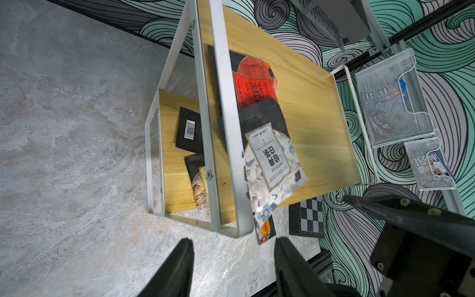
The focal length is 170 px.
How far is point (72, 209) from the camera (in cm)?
31.1
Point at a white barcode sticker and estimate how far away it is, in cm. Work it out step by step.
Position in the image: (190, 124)
Opposite edges: (188, 138), (190, 120)
Size in the image = √((190 - 188)² + (138 - 120)²) = 18 px
Physical size ≈ 3.3 cm
Distance = focal length · physical size / size in the image = 170 · 3.3 / 18 = 31.2 cm
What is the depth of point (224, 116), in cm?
11.0
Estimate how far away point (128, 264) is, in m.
0.340
